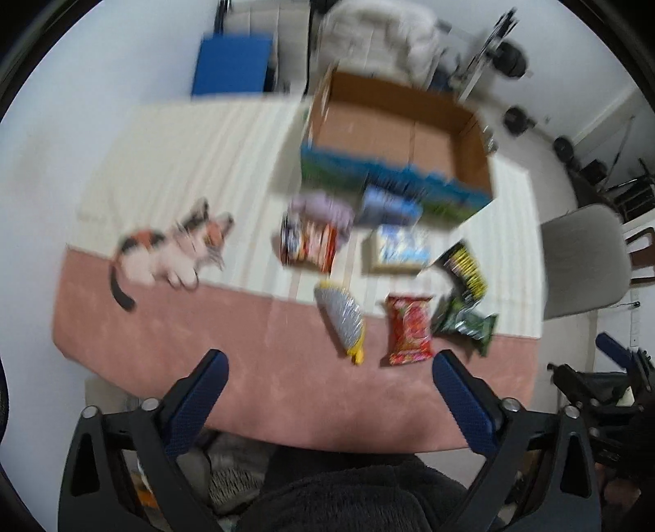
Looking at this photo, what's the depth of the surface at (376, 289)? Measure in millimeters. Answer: 387mm.
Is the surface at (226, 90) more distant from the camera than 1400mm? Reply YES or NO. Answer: NO.
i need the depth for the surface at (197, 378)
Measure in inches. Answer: 3.5in.
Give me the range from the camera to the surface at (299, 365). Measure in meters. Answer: 0.351m.
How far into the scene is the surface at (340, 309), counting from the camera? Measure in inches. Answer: 14.1in.
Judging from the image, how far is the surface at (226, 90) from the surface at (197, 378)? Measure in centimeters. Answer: 93.7cm.
